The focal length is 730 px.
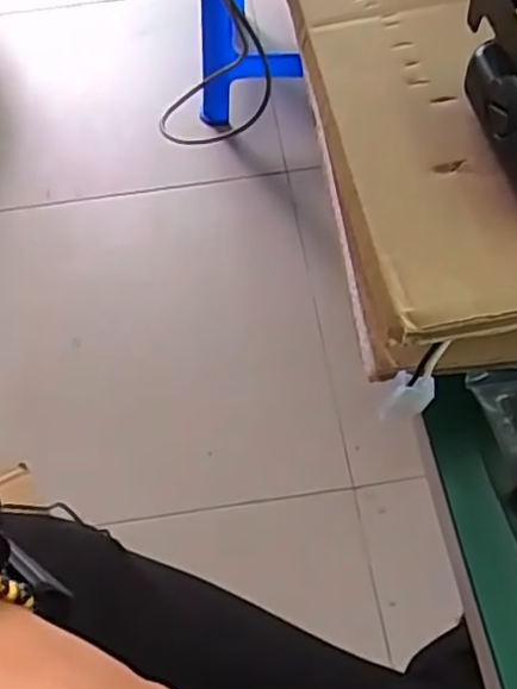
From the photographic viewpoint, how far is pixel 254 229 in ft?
4.34

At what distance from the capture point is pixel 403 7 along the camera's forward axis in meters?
0.27

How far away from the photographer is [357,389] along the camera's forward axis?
1145 mm

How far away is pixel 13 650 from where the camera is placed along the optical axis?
251mm

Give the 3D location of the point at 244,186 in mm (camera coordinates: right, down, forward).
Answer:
(-24, -285, 1294)

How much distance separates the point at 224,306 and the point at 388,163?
3.618 ft

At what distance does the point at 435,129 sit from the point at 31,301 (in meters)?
1.22

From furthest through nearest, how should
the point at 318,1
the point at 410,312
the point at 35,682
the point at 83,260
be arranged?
the point at 83,260 > the point at 318,1 > the point at 35,682 > the point at 410,312

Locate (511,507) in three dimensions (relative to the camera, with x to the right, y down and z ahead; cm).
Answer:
(8.1, 5.2, 23.6)

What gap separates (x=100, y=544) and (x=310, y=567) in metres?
0.62

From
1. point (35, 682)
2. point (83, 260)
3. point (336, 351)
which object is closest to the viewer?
point (35, 682)

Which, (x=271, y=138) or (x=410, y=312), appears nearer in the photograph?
(x=410, y=312)

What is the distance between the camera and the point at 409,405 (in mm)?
241

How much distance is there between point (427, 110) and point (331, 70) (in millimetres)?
37

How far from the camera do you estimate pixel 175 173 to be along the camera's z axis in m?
1.28

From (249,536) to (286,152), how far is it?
0.65 meters

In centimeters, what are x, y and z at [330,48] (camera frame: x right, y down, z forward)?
(2.6, -10.8, 26.0)

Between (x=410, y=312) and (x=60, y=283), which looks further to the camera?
(x=60, y=283)

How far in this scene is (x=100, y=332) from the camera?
1367mm

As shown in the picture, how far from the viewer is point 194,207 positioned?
1.31m

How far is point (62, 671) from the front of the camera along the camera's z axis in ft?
0.82

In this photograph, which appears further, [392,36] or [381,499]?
[381,499]

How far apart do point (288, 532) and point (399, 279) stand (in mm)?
846
